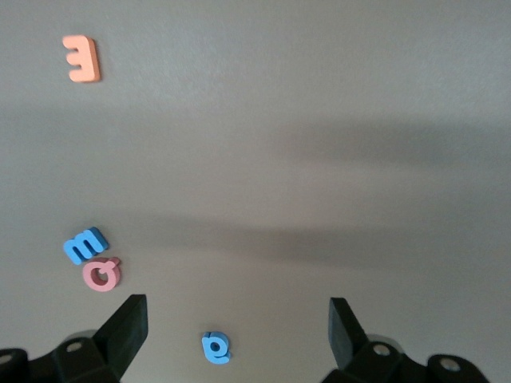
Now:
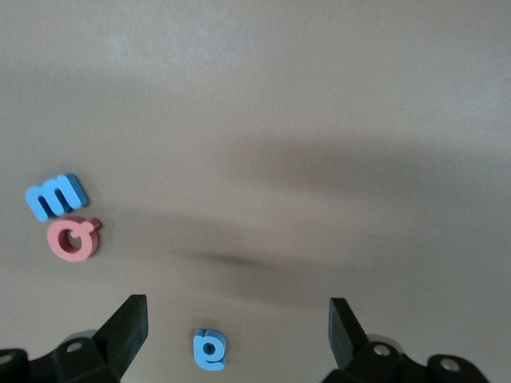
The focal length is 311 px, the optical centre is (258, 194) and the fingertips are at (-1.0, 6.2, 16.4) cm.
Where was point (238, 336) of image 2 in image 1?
[239, 335]
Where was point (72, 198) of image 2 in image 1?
[96, 245]
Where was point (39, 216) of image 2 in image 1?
[75, 261]
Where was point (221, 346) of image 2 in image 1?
[224, 344]
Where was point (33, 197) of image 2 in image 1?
[69, 248]
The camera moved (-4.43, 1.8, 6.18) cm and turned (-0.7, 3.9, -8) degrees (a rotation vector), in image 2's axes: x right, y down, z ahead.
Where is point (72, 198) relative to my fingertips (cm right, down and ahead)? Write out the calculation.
Same point in image 1: (96, 245)
Lens distortion: small
Corrected for the turn = (96, 245) rotated by (0.7, -3.9, 8) degrees = (63, 218)
Shift in y = 218 - 198 = 20 px
Pixels from centre = 218 - 194 = 24 px
Depth = (focal length * move down - pixels from centre * move ahead) / shift = (311 * 1.8 - 24 * 6.18) / 20 = (559.8 - 148.32) / 20 = 411.48 / 20 = 20.6 cm
Right of the camera: about -12.5 cm
Down from the camera: about 0.2 cm
Offset = (right, down, depth) - fingertips = (-12.5, 0.2, 20.6) - (-1.0, 6.2, 16.4) = (-11.5, -6.0, 4.2) cm
Between the fingers? no
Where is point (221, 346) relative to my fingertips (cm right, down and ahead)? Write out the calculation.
Same point in image 1: (224, 344)
Lens distortion: small
Corrected for the turn = (224, 344) rotated by (0.7, -3.9, 8) degrees = (182, 333)
Shift in x = 182 - 221 = -39 px
Pixels from centre = 182 - 258 = -76 px
Depth = (focal length * move right - pixels from centre * move ahead) / shift = (311 * (-4.43) - (-76) * 6.18) / (-39) = (-1377.73 - (-469.68)) / (-39) = -908.05 / (-39) = 23.3 cm
Right of the camera = (x - centre x) * depth / focal length = (221 - 258) * 23.3 / 311 = -2.8 cm
Down from the camera = (y - centre y) * depth / focal length = (346 - 194) * 23.3 / 311 = 11.4 cm
Offset = (right, down, depth) - fingertips = (-2.8, 11.4, 23.3) - (-1.0, 6.2, 16.4) = (-1.8, 5.2, 6.9) cm
Between the fingers? no
